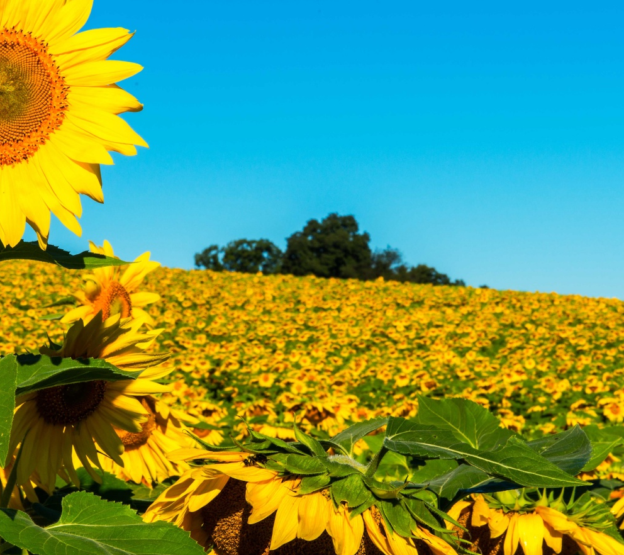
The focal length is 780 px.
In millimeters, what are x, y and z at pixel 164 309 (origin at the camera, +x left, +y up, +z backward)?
(3184, -698, -16742)

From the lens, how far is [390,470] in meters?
2.20

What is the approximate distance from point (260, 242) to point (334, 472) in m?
50.8

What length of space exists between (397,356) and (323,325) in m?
3.13

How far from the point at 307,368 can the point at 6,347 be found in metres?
4.17

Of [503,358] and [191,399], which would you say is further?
[503,358]

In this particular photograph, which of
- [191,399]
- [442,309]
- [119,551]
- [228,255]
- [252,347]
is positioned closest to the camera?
[119,551]

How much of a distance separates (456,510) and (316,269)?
4822 cm

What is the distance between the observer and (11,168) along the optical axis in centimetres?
169

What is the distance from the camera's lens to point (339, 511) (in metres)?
1.33

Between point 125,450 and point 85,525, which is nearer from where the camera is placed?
point 85,525

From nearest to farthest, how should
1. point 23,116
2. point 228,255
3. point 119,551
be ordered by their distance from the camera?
point 119,551 → point 23,116 → point 228,255

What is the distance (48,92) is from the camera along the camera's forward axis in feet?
5.70

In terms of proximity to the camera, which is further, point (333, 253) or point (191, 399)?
point (333, 253)

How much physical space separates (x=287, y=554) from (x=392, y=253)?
5310 centimetres

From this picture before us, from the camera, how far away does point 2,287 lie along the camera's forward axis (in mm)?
18518

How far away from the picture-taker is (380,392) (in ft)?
33.6

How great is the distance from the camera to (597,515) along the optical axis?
74.8 inches

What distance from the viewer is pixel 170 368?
203 cm

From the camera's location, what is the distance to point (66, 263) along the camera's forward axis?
1667 mm

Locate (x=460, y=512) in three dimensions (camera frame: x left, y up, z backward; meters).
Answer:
(-0.34, -0.55, -1.87)

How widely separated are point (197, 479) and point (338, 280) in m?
23.4

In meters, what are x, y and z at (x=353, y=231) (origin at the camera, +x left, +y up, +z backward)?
(-2.81, 3.19, -53.90)
